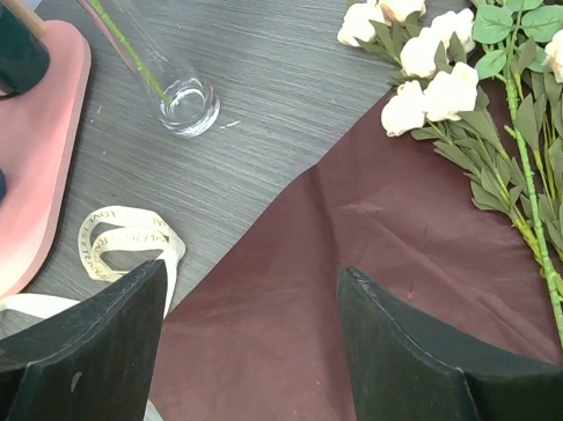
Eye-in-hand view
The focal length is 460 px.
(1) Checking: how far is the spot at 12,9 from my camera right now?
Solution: About 0.544 m.
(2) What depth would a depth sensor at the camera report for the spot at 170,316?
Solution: Approximately 0.422 m.
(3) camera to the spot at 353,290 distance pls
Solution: Somewhere near 0.126 m.
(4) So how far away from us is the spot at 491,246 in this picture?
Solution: Depth: 0.369 m.
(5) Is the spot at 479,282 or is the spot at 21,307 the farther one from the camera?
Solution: Looks like the spot at 21,307.
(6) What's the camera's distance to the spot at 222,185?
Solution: Somewhere near 0.462 m.
